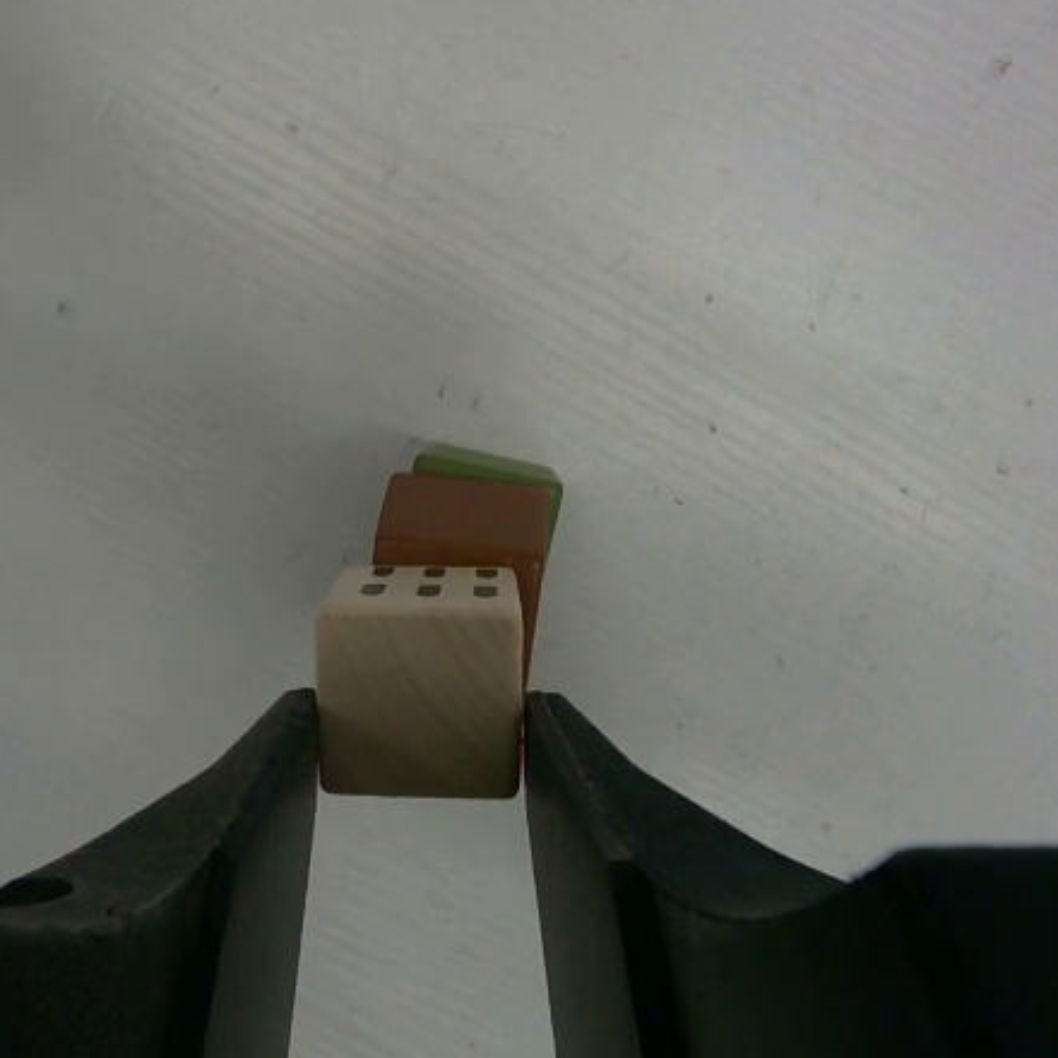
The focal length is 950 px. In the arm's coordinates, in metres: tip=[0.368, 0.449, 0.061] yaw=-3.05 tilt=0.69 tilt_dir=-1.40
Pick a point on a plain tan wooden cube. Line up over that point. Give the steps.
Plain tan wooden cube: pixel (419, 645)
Where the gripper would land: (426, 691)
Offset right in the image ≈ 0.000 m
Offset up in the image ≈ 0.011 m
Image right, in the arm's axes = (cos(yaw), sin(yaw)) = (cos(-3.05), sin(-3.05)) = (-0.996, -0.091)
Image up, in the arm's axes = (-sin(yaw), cos(yaw)) = (0.091, -0.996)
Move = offset right · image right + offset up · image up = 0.000 · (-0.996, -0.091) + 0.011 · (0.091, -0.996) = (0.001, -0.011) m
New position = tip + move = (0.368, 0.449) + (0.001, -0.011) = (0.369, 0.438) m
Length of the move = √(0.001² + (-0.011)²) = 0.011 m
Lined up before the move (within 0.02 m)? 0.011 < 0.02, so yes
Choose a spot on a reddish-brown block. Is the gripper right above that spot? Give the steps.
Reddish-brown block: pixel (434, 520)
Where the gripper would land: (426, 691)
Offset right in the image ≈ -0.001 m
Offset up in the image ≈ 0.024 m
Image right, in the arm's axes = (cos(yaw), sin(yaw)) = (cos(-3.05), sin(-3.05)) = (-0.996, -0.091)
Image up, in the arm's axes = (-sin(yaw), cos(yaw)) = (0.091, -0.996)
Move = offset right · image right + offset up · image up = -0.001 · (-0.996, -0.091) + 0.024 · (0.091, -0.996) = (0.003, -0.024) m
New position = tip + move = (0.368, 0.449) + (0.003, -0.024) = (0.371, 0.425) m
Length of the move = √(0.003² + (-0.024)²) = 0.024 m
Lined up (within 0.02 m)? 0.024 ≥ 0.02, so no
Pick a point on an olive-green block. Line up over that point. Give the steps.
Olive-green block: pixel (446, 460)
Where the gripper would land: (426, 691)
Offset right in the image ≈ 0.000 m
Offset up in the image ≈ 0.032 m
Image right, in the arm's axes = (cos(yaw), sin(yaw)) = (cos(-3.05), sin(-3.05)) = (-0.996, -0.091)
Image up, in the arm's axes = (-sin(yaw), cos(yaw)) = (0.091, -0.996)
Move = offset right · image right + offset up · image up = 0.000 · (-0.996, -0.091) + 0.032 · (0.091, -0.996) = (0.003, -0.032) m
New position = tip + move = (0.368, 0.449) + (0.003, -0.032) = (0.371, 0.417) m
Length of the move = √(0.003² + (-0.032)²) = 0.032 m
Lined up before the move (within 0.02 m)? 0.032 ≥ 0.02, so no
